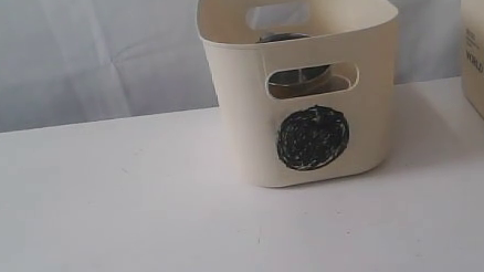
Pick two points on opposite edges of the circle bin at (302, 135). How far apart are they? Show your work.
True size ≈ 15.8 cm
Opposite edges: (216, 92), (393, 67)
Size in the image = √((393 - 216)² + (92 - 67)²) = 179 px
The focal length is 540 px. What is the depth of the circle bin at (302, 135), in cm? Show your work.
Distance = focal length × true size / size in the image = 540 × 15.8 / 179 = 47.7 cm
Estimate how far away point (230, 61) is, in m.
0.444
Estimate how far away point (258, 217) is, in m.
0.488
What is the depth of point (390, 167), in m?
0.543
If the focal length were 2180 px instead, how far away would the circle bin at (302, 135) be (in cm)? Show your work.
Distance = focal length × true size / size in the image = 2180 × 15.8 / 179 = 192.4 cm
